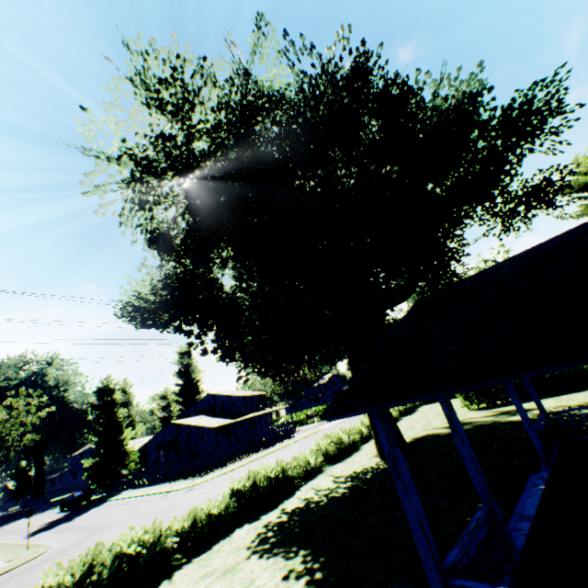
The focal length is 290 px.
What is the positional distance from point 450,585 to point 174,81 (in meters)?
18.2

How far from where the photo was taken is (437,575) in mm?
4000

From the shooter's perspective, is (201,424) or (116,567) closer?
(116,567)

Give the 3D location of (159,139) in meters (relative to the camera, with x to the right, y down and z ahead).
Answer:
(-5.45, -6.27, 11.91)

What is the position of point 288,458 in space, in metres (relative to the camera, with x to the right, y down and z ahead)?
(-0.51, 14.19, 25.30)

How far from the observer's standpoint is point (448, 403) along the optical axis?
6.33 m

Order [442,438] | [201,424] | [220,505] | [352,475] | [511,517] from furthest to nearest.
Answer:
[201,424], [442,438], [352,475], [220,505], [511,517]

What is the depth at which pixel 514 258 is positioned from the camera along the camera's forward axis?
24.3ft

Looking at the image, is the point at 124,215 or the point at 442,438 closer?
the point at 124,215

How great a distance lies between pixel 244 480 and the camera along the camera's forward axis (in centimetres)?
1449

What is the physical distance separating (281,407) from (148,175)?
1898 inches

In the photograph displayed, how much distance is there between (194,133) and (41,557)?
80.4 ft

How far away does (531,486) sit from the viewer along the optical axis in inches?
321

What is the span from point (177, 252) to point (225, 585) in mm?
12711

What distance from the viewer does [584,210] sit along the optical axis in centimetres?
3291

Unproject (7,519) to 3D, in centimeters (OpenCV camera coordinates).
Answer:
(-4569, 3601, 4694)

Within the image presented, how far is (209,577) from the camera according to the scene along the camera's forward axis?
8.70 meters

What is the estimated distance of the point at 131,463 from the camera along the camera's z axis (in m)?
41.2

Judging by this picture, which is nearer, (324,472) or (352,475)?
(352,475)

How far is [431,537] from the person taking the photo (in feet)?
13.9

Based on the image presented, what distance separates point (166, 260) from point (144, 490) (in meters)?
30.5

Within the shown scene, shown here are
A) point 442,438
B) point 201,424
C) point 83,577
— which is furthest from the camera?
point 201,424

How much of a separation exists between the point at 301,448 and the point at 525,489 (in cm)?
2345
